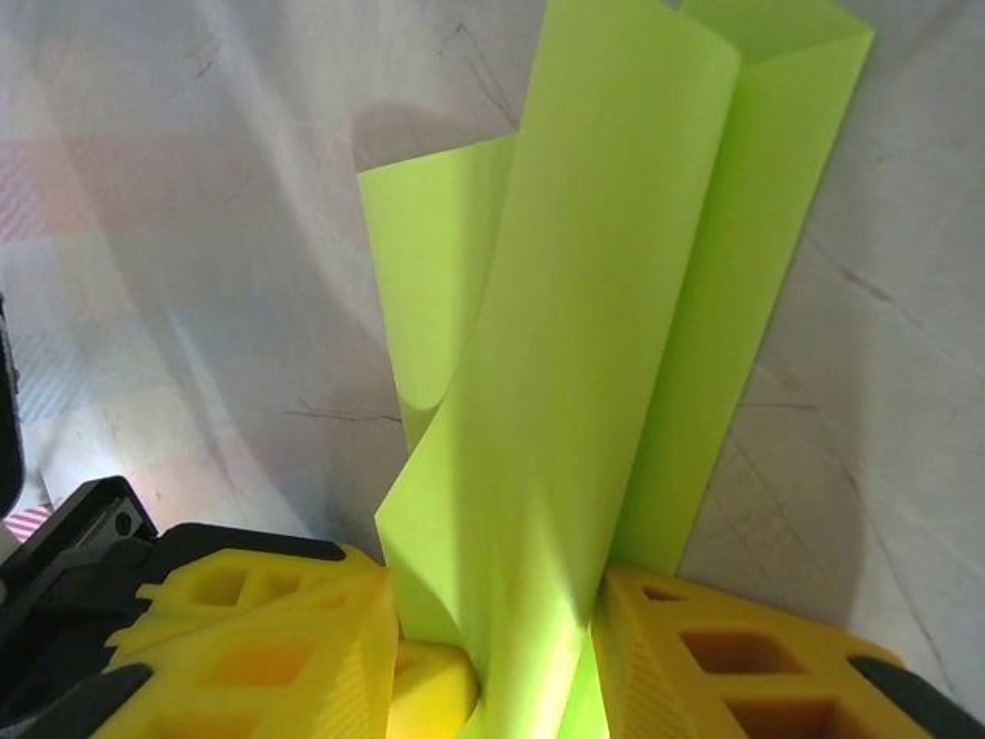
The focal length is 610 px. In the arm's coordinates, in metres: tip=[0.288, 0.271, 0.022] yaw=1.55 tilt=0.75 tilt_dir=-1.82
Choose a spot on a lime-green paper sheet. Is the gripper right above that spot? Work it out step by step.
Lime-green paper sheet: pixel (497, 516)
Where the gripper would land: (506, 591)
Offset right in the image ~ -0.002 m
Offset up in the image ~ 0.012 m
Image right, in the arm's axes = (cos(yaw), sin(yaw)) = (cos(1.55), sin(1.55)) = (0.021, 1.000)
Image up, in the arm's axes = (-sin(yaw), cos(yaw)) = (-1.000, 0.021)
Move = offset right * image right + offset up * image up = -0.002 * (0.021, 1.000) + 0.012 * (-1.000, 0.021) = (-0.012, -0.002) m
New position = tip + move = (0.288, 0.271) + (-0.012, -0.002) = (0.276, 0.269) m
Length of the move = sqrt((-0.012)**2 + (-0.002)**2) = 0.012 m
Lined up (within 0.02 m)? 0.012 < 0.02, so yes
